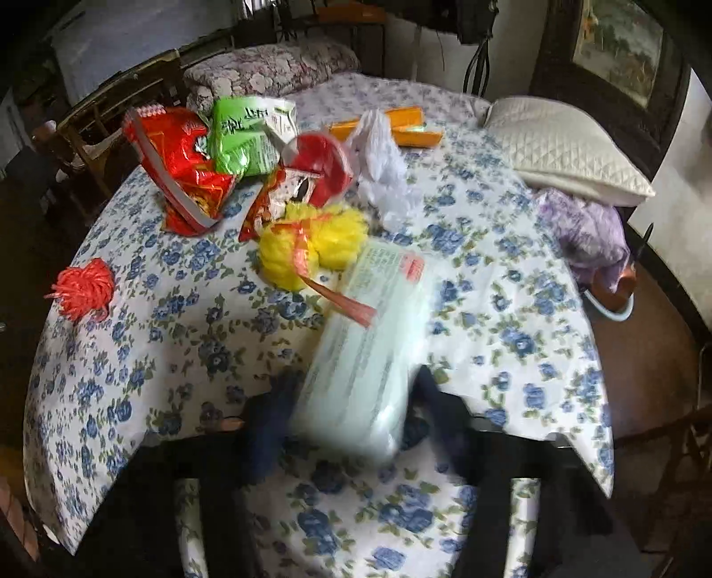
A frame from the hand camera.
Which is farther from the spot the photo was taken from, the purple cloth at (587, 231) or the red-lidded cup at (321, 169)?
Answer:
purple cloth
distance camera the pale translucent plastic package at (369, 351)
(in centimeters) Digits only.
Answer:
10.9
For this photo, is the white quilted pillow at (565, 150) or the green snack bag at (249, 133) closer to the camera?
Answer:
green snack bag
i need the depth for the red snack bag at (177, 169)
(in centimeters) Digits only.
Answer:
14.4
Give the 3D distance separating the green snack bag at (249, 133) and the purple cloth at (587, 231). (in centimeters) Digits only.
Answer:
43.4
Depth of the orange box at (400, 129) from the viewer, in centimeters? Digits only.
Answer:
21.5
